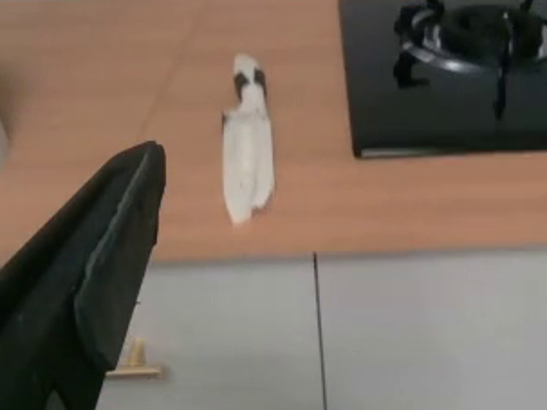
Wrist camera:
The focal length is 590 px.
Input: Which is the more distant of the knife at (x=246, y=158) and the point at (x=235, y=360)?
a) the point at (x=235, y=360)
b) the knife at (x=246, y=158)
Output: a) the point at (x=235, y=360)
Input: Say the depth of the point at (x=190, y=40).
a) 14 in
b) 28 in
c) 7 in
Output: b) 28 in
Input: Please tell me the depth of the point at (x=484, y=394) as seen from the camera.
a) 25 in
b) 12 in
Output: a) 25 in
